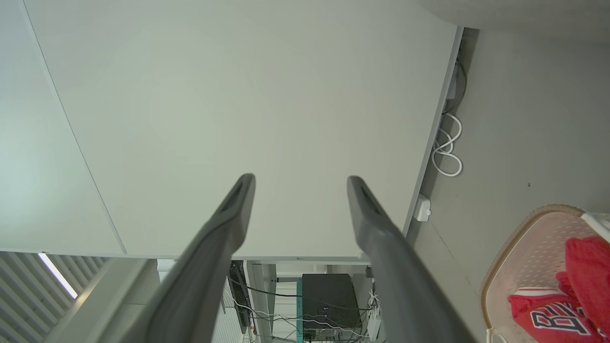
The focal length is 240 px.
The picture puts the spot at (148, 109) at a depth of 68 centimetres.
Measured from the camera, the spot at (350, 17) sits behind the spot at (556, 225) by 26 centimetres.
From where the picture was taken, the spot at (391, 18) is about 59 centimetres away.
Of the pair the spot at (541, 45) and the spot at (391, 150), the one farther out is the spot at (391, 150).
